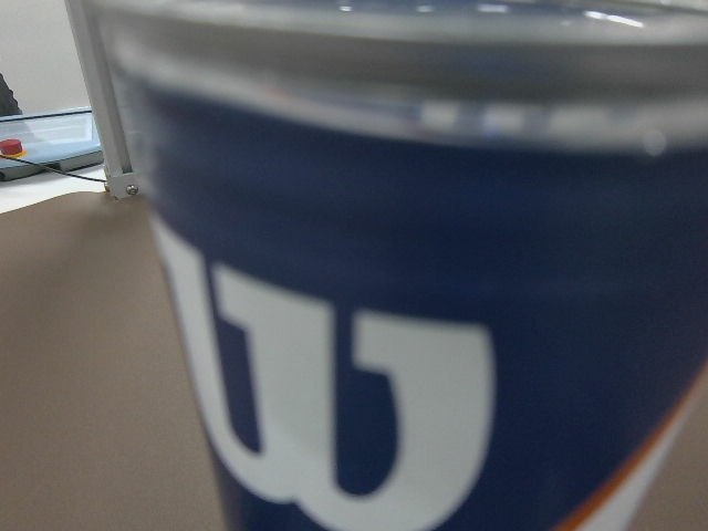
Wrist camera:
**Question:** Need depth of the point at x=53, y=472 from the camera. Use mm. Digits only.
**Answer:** 243

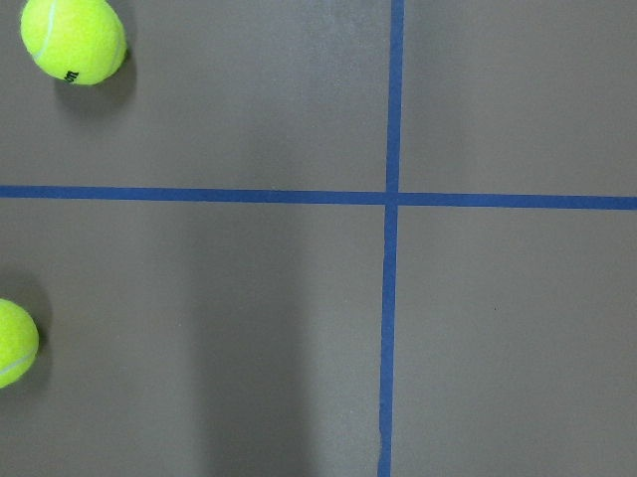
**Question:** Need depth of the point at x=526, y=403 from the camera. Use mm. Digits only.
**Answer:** 355

